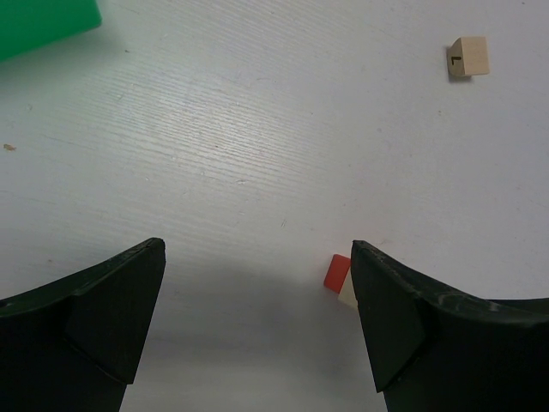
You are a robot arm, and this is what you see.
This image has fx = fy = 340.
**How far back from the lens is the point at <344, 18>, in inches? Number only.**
11.3

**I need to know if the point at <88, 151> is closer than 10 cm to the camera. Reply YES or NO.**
NO

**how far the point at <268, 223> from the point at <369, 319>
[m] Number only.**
0.160

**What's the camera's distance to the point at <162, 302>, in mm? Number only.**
253

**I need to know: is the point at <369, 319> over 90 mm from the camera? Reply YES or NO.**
YES

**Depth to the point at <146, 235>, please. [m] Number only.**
0.247

